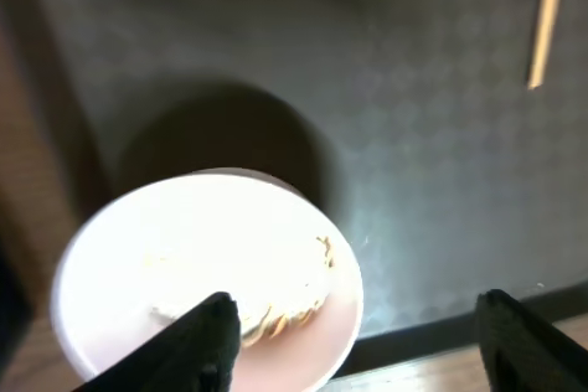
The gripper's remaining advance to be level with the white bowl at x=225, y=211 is 9.3 centimetres.
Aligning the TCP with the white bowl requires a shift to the left.
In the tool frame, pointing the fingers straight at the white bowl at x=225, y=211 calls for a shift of 6.1 centimetres left and 3.0 centimetres down.
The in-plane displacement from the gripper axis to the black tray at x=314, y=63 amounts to 1.8 centimetres left and 3.5 centimetres up.
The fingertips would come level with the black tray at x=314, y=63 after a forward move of 11.6 centimetres.
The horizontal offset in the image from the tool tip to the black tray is 1.8 centimetres left.
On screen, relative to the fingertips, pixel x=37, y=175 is higher.
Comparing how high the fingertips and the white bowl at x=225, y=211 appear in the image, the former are lower.
